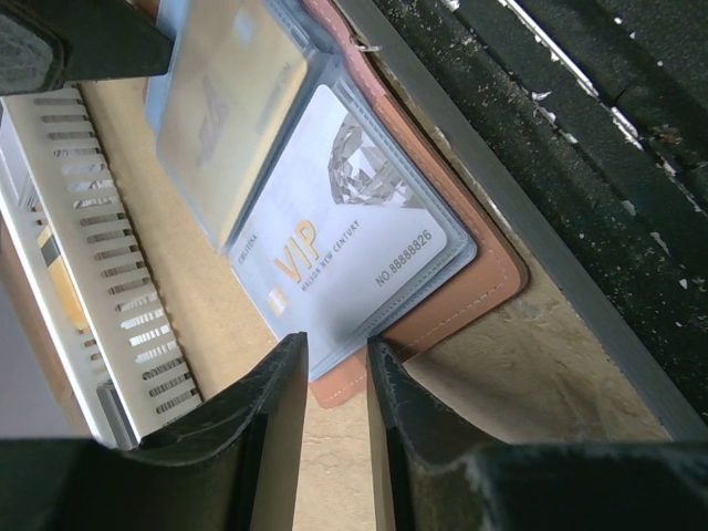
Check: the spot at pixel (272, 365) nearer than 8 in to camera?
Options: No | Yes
Yes
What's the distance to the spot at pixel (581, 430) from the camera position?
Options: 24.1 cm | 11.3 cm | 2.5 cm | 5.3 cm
11.3 cm
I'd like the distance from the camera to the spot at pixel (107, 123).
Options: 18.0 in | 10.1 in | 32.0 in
10.1 in
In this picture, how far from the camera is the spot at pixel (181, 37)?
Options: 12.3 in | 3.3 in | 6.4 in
6.4 in
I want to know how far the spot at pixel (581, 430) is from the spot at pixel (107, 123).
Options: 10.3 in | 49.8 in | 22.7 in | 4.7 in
10.3 in
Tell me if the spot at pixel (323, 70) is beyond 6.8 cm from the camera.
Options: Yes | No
Yes
